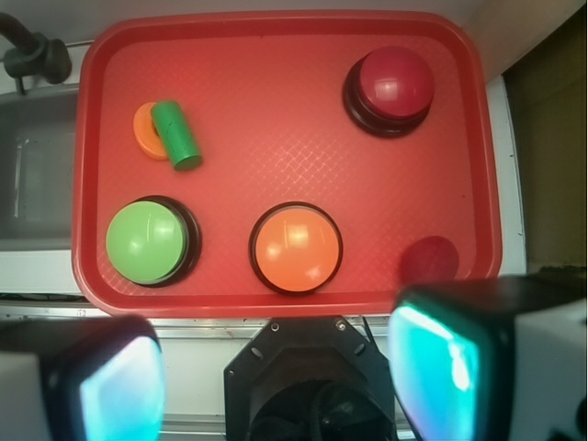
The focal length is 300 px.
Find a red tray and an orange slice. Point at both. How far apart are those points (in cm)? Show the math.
Red tray: at (284, 28), depth ≈ 29.5 cm
Orange slice: at (145, 131), depth ≈ 27.9 cm
Offset across the image ≈ 17.1 cm
Depth offset = 29.5 - 27.9 = 1.6 cm
Straight-line distance = sqrt(offset across the image^2 + depth offset^2) = sqrt(17.1^2 + 1.6^2) = 17.2 cm
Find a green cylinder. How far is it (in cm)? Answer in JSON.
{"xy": [176, 133], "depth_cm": 27.1}
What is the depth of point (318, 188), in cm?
28.9
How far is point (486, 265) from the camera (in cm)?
27.9
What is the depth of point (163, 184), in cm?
28.8
